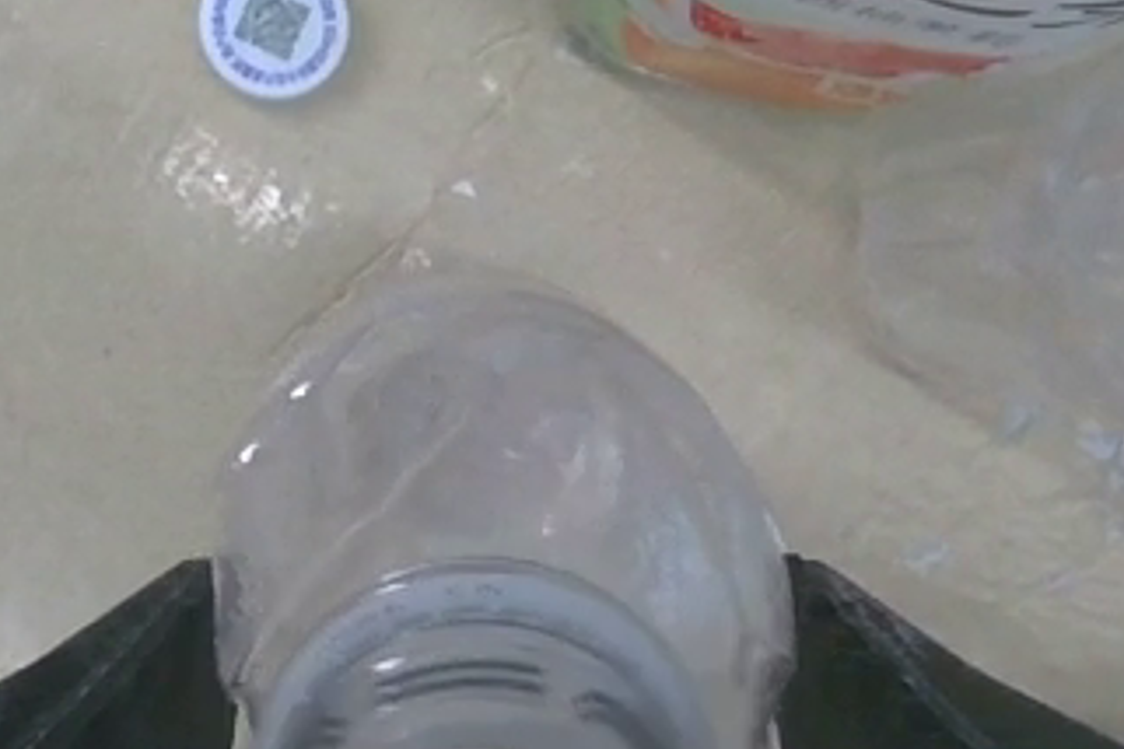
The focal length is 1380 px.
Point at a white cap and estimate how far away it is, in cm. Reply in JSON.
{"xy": [271, 8], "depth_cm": 26.4}
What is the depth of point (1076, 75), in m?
0.216
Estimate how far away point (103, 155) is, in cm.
27.4
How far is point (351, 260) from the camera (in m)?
0.282
